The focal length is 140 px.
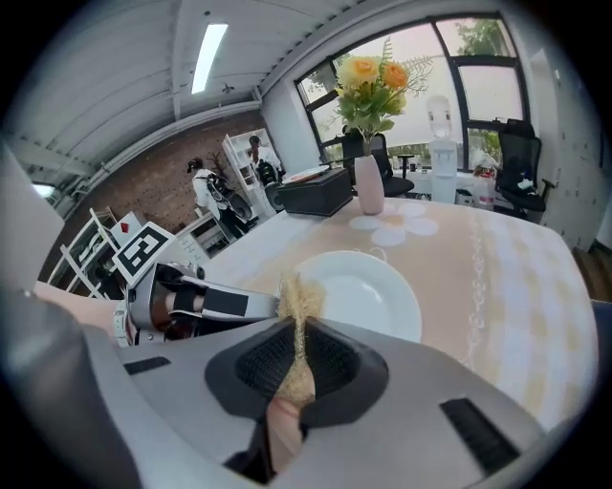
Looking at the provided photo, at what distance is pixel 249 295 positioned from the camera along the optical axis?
0.125 m

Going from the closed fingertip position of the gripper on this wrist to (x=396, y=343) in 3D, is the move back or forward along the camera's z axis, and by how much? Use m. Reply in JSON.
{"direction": "back", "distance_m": 0.047}

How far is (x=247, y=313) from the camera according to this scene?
0.382ft

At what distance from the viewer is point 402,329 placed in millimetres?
108

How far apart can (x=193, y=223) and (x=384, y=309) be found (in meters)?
2.921

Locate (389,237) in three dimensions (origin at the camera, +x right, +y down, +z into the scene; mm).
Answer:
(152, -17, 228)

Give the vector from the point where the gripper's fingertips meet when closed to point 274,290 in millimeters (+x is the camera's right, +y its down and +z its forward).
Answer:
(-36, 16, 116)

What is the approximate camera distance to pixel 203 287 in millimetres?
113

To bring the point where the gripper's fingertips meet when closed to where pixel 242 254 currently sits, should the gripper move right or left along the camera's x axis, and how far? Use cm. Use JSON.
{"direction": "left", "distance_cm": 15.0}

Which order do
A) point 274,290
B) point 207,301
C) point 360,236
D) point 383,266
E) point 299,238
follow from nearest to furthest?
point 207,301
point 383,266
point 274,290
point 360,236
point 299,238

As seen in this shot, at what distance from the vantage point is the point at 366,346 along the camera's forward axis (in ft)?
0.199

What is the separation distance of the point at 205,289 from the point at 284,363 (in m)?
0.091

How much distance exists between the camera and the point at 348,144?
1726 millimetres

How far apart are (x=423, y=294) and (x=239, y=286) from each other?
0.291 m

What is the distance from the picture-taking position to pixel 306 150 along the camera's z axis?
260.7cm

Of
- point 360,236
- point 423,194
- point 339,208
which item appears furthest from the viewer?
point 423,194

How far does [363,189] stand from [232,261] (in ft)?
1.170

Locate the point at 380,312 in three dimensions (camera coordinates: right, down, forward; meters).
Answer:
(0.080, 0.067, 0.130)

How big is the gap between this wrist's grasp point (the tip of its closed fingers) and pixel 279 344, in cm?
2.8

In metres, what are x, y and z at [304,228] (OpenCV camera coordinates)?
(0.006, -0.047, 0.362)

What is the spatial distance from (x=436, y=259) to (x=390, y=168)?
1.834 metres

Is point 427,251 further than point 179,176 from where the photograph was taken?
No

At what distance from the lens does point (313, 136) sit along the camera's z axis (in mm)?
2474

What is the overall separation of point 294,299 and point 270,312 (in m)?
0.038

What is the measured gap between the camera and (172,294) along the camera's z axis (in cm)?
10.6

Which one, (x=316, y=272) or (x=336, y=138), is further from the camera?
(x=336, y=138)
